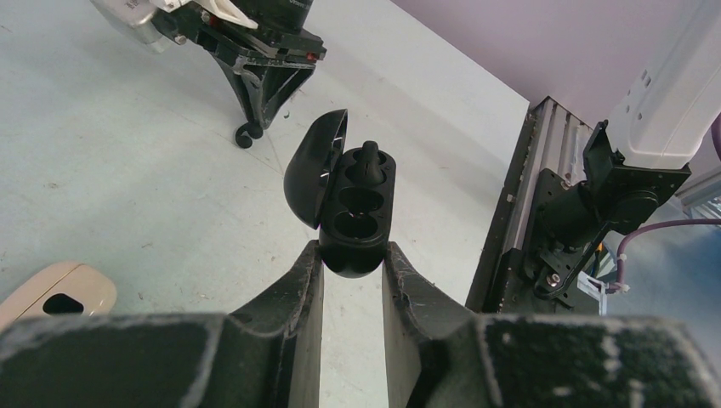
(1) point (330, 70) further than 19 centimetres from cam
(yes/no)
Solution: Yes.
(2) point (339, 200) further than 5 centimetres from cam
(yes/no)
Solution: Yes.
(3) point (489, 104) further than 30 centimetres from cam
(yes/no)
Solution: Yes.
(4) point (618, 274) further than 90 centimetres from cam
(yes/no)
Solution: No.
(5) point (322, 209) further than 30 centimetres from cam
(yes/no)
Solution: No.
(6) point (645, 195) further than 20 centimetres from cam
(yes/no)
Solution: Yes.
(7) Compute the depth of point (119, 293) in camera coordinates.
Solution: Approximately 23.8 centimetres.
